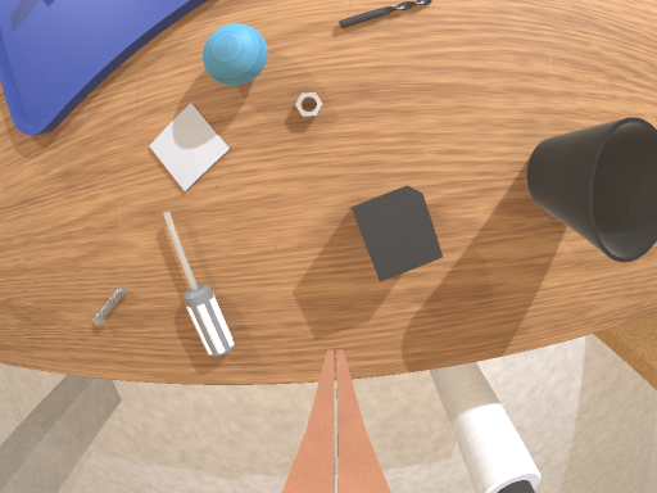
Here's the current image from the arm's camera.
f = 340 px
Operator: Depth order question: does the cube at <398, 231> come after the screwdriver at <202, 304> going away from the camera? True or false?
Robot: false
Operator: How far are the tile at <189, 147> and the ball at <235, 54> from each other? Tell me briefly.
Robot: Best guess: 8.1 cm.
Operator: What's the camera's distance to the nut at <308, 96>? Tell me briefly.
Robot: 21.4 cm.
